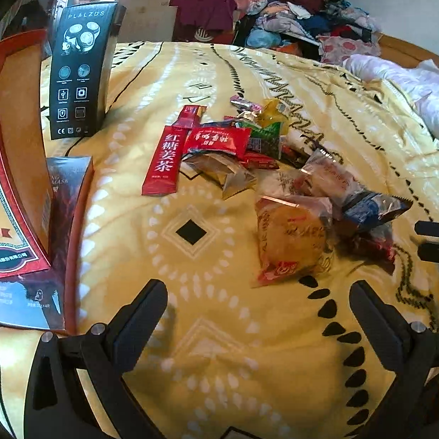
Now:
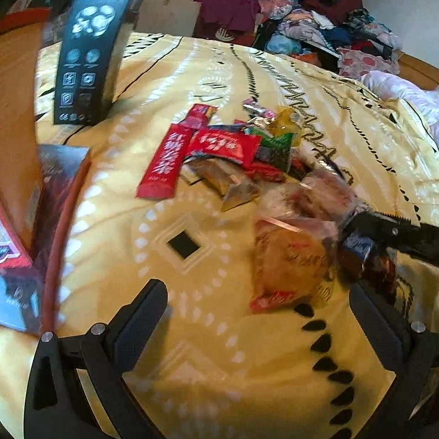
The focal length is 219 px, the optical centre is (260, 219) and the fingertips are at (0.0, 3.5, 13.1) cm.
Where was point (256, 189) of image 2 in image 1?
[252, 177]
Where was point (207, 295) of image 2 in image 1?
[217, 274]
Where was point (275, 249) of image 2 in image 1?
[276, 226]
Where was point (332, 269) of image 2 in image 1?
[331, 241]
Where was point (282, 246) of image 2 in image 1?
[281, 222]
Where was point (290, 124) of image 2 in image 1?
[277, 114]
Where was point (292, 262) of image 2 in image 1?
[292, 235]
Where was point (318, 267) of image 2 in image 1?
[317, 237]
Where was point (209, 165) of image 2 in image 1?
[206, 159]
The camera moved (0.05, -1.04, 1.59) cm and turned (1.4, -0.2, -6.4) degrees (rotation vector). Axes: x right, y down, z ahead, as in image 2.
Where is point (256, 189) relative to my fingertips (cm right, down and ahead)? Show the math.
In image 1: (252, 177)
Lens distortion: small
With the camera's turn undone = (252, 177) rotated by (-1.4, 0.2, 6.4) degrees = (257, 182)
Disparity in y = 182 - 189 = -7 px, too small to triangulate
Depth by eye: about 20.7 cm
Right of the camera = (x - centre x) * depth / focal length = (256 - 260) * 20.7 / 219 = -0.4 cm
Down from the camera = (y - centre y) * depth / focal length = (189 - 219) * 20.7 / 219 = -2.8 cm
Offset = (right, down, depth) - fingertips = (-0.4, -2.8, 20.7) - (0.0, 3.5, 13.1) = (-0.4, -6.3, 7.6) cm
If I closed now, would that point be between the fingertips? no
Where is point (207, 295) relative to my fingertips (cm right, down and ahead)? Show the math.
In image 1: (217, 274)
Lens distortion: too large to triangulate
Depth by eye: about 13.7 cm
Right of the camera: about -3.5 cm
Down from the camera: about 5.1 cm
Offset = (right, down, depth) - fingertips = (-3.5, 5.1, 13.7) - (0.0, 3.5, 13.1) = (-3.5, 1.6, 0.6) cm
If I closed now, would that point be between the fingertips? maybe
